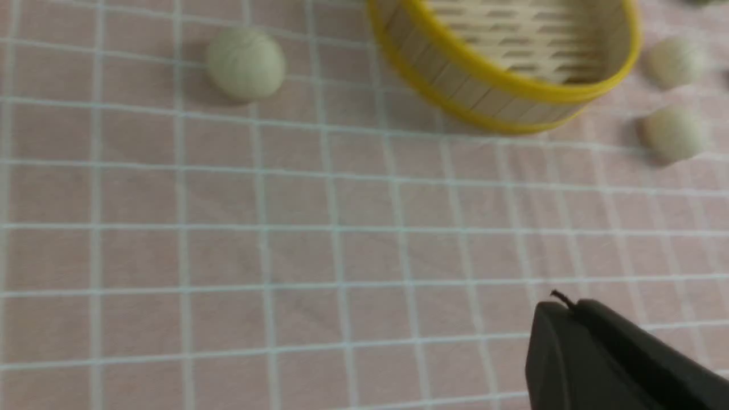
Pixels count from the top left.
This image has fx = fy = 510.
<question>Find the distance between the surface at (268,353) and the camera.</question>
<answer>I'd estimate 318mm.</answer>
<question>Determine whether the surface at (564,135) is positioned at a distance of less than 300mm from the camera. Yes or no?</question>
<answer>No.</answer>
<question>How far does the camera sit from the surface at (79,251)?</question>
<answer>That's 304mm.</answer>
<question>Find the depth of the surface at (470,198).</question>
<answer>I'd estimate 405mm.</answer>
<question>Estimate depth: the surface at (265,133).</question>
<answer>It's 368mm away.</answer>
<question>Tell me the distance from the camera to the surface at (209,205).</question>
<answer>Depth: 337mm.</answer>
